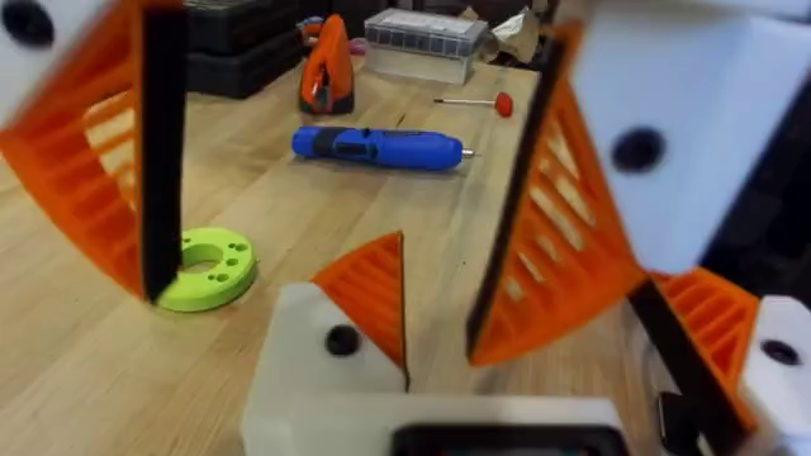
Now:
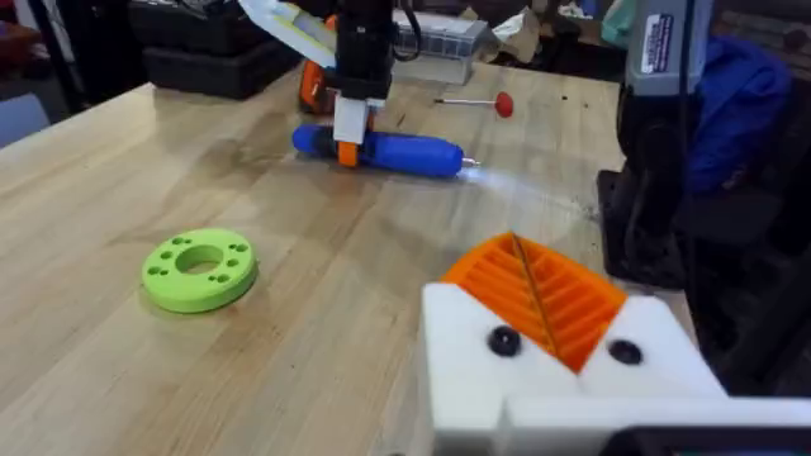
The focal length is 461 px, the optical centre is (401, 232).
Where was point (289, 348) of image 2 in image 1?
hidden
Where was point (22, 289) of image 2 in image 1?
[21, 288]
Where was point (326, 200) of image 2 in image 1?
[326, 200]
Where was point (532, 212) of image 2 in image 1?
hidden
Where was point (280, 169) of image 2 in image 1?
[280, 168]
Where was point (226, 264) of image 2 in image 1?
[225, 263]
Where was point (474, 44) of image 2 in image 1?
[474, 44]
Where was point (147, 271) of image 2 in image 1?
hidden
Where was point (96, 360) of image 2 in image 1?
[96, 359]
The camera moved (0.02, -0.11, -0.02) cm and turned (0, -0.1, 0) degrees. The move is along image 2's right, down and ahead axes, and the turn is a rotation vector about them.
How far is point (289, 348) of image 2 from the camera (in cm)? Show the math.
Same point in image 1: hidden, so can't triangulate
Estimated depth ≈ 34.3 cm
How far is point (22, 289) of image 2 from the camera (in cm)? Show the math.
Same point in image 1: (21, 288)
Lens distortion: small
Corrected for the turn = (21, 288) rotated by (0, 0.1, 0) degrees = (22, 288)
Shift in y = 288 - 289 = -1 px, too small to triangulate
Estimated depth ≈ 37.5 cm
